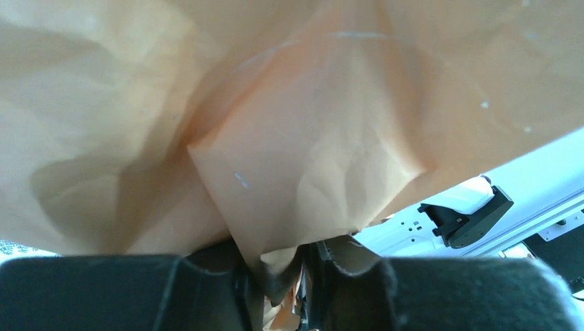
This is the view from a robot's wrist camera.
Is the point at x=565, y=241 or the point at x=273, y=143 the nearer one?
A: the point at x=565, y=241
B: the point at x=273, y=143
B
Is the point at x=270, y=198 or the point at x=98, y=296 the nearer one?
A: the point at x=98, y=296
B: the point at x=270, y=198
A
Please verify whether the lens is less than 10 centimeters from the point at x=167, y=225.
A: Yes
B: No
A
How far would I have to move to get from the point at x=257, y=107 to the point at x=98, y=296 in a straight line?
A: 5.2 centimeters
B: 10.3 centimeters
C: 2.6 centimeters
A
